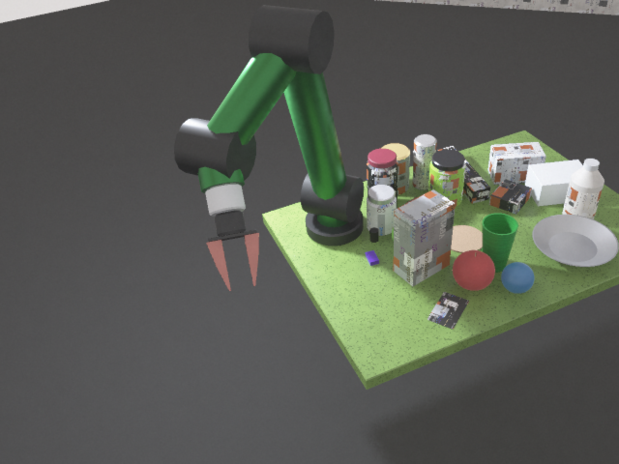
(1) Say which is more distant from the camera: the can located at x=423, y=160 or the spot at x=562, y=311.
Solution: The spot at x=562, y=311.
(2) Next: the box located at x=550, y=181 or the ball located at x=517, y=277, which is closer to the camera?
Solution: The ball.
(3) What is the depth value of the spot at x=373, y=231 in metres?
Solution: 1.37 m.
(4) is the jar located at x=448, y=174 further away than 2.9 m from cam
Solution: No.
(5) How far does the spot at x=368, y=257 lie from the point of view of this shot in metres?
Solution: 1.33 m.
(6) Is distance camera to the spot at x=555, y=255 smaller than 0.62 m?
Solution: No.
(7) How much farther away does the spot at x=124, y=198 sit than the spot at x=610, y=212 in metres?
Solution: 1.42 m.
